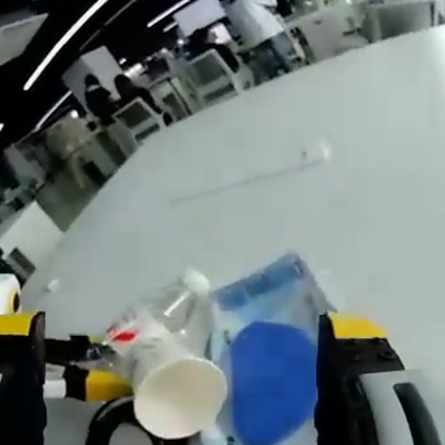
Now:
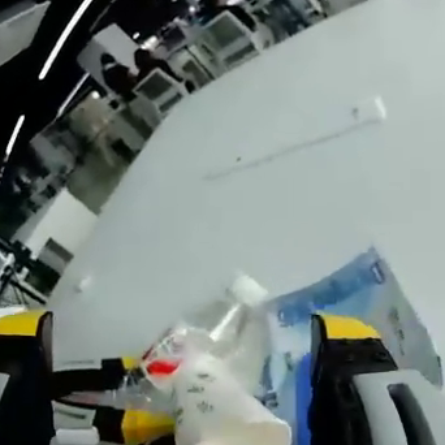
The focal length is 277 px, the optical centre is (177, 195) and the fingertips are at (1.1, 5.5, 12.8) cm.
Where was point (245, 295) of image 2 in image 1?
[195, 285]
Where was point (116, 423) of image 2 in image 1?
[81, 380]
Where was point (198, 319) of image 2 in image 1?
[154, 302]
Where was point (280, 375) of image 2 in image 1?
[219, 347]
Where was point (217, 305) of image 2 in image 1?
[171, 292]
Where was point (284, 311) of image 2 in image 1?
[224, 299]
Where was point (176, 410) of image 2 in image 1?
[134, 363]
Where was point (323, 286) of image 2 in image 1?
[255, 279]
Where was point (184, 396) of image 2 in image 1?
[141, 352]
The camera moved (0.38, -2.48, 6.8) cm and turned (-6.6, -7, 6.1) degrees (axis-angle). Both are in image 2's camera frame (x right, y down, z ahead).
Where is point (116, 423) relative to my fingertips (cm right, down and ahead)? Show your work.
Same point in image 1: (81, 380)
Lens distortion: too large to triangulate
Depth ~ 14.9 cm
Right of the camera ~ -4.5 cm
Down from the camera ~ 17.0 cm
From the fingertips = (right, down, depth) - fingertips = (-4.5, 17.0, 14.9) - (1.1, 5.5, 12.8) = (-5.6, 11.5, 2.1) cm
Between the fingers? no
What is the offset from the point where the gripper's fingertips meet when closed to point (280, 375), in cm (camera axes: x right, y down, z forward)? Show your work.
Same point in image 1: (219, 347)
Lens distortion: too large to triangulate
Depth ~ 15.9 cm
Right of the camera ~ 7.5 cm
Down from the camera ~ 13.1 cm
From the fingertips = (right, down, depth) - fingertips = (7.5, 13.1, 15.9) - (1.1, 5.5, 12.8) = (6.4, 7.6, 3.1) cm
Between the fingers? no
